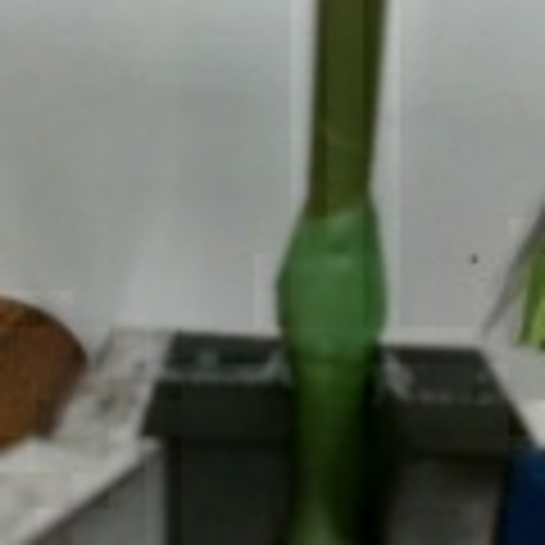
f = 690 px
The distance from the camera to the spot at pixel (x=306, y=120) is 274mm.
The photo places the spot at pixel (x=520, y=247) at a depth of 301mm.
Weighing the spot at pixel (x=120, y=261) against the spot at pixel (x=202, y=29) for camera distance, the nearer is the spot at pixel (x=202, y=29).
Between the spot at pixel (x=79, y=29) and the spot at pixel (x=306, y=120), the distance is 90mm.
